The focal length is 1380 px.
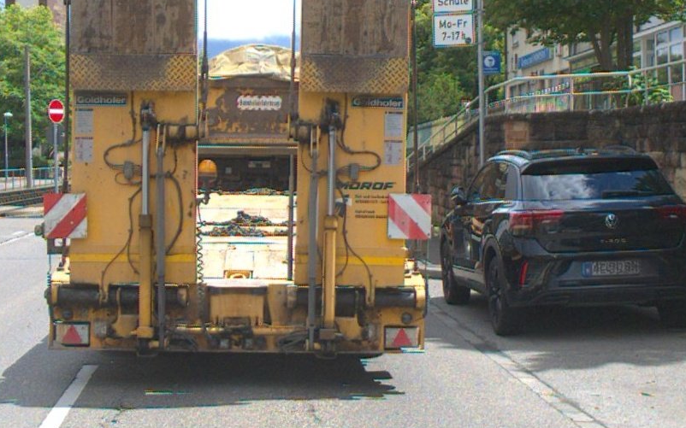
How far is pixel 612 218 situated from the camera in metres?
11.7

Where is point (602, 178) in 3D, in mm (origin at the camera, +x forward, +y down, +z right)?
(11898, -292, 2205)

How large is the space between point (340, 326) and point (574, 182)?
3.63 metres

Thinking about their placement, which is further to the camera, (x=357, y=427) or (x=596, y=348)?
(x=596, y=348)

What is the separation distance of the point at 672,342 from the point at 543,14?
12126mm

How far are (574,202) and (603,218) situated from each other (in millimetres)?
266

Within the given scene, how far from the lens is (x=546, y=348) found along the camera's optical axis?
11406 mm

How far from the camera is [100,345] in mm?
9190

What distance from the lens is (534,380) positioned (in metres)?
9.70

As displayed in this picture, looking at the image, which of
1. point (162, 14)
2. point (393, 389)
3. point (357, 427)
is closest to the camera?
point (357, 427)

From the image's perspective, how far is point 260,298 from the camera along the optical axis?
9.24m

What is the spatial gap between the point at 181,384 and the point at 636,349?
377 cm

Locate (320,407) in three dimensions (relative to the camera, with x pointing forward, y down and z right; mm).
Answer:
(8769, 1160, -144)

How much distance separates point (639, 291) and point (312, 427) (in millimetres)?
4683

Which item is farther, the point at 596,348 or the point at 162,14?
the point at 596,348

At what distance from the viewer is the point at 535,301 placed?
11.8m

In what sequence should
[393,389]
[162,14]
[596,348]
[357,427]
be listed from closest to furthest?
[357,427] < [162,14] < [393,389] < [596,348]

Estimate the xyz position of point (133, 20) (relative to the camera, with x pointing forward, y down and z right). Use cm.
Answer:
(877, -119, -134)

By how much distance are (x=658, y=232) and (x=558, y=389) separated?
2.89 meters

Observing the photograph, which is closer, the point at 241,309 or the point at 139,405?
the point at 139,405

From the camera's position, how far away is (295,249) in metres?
10.2

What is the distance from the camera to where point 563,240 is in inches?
463

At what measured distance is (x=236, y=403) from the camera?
28.7 feet
